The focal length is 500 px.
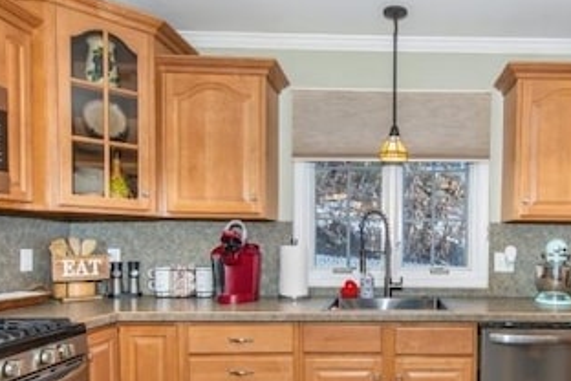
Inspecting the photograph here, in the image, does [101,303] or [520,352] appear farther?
[101,303]

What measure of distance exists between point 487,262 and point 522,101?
37.5 inches

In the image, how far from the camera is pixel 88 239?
3.26m

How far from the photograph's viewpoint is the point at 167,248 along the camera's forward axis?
316 cm

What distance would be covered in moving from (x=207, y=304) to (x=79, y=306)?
1.90 ft

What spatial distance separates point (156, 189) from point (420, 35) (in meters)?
1.71

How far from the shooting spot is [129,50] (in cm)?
279

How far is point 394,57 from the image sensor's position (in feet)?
9.27

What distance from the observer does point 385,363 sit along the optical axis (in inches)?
87.7

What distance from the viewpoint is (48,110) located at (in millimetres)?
2573

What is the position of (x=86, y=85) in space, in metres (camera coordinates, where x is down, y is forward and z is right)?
(-0.46, 2.68, -0.87)

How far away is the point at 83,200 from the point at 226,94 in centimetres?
86

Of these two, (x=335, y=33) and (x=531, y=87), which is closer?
(x=531, y=87)

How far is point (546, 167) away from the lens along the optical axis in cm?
246

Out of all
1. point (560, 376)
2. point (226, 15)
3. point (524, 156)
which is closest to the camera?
point (560, 376)

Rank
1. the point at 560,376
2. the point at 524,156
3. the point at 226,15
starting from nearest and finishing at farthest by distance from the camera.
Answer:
1. the point at 560,376
2. the point at 524,156
3. the point at 226,15

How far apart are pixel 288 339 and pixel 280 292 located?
55cm

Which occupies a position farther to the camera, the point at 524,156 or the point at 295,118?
the point at 295,118

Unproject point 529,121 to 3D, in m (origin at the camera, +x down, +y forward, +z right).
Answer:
(-0.37, 2.51, 1.30)

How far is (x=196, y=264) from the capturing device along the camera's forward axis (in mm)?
3109

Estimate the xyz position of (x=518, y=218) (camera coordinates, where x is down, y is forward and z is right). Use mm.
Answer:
(143, 2501, 1257)

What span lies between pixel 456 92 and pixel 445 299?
4.07 feet

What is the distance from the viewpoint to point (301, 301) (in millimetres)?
2714
